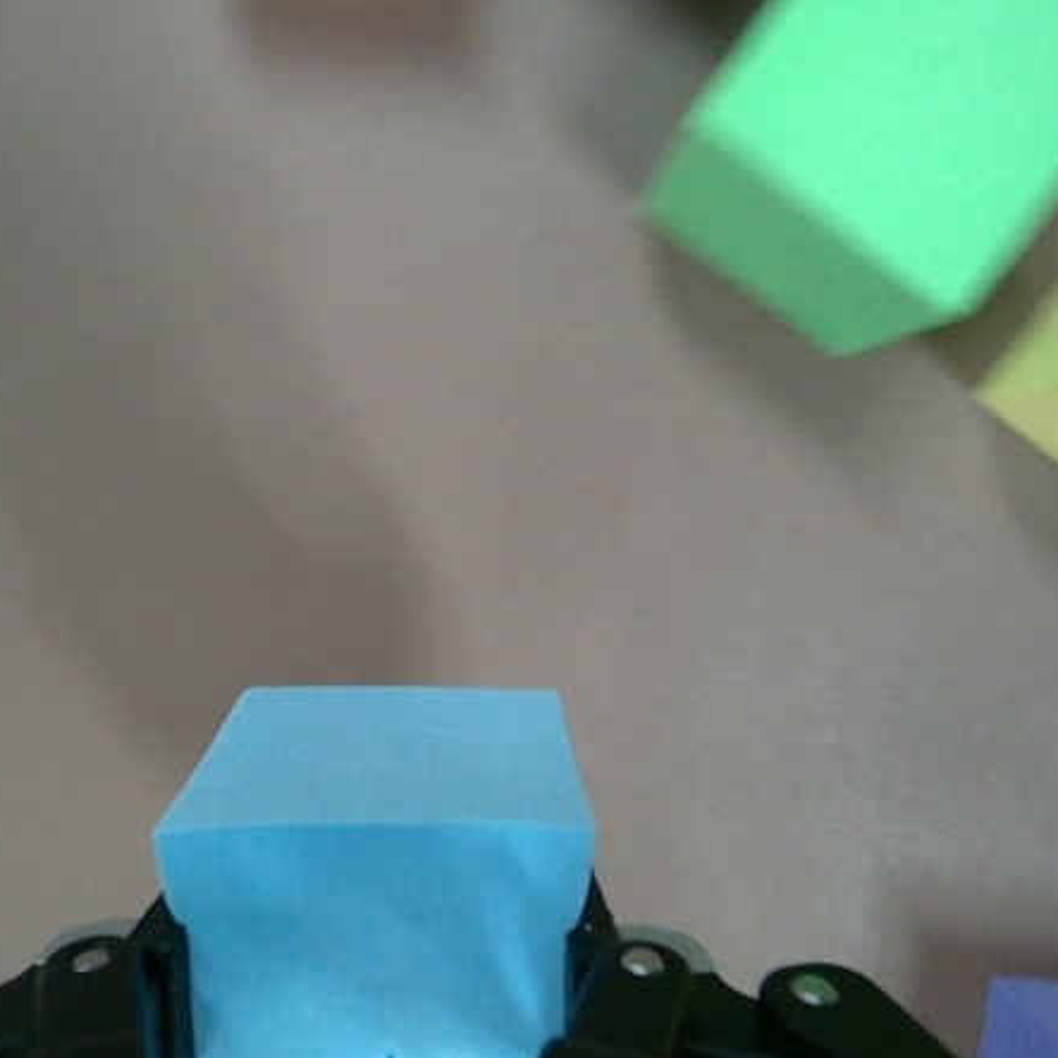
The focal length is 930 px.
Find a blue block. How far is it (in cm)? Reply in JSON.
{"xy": [376, 849], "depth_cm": 11.7}
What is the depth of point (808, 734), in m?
0.24
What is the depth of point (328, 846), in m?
0.12
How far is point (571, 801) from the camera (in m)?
0.12
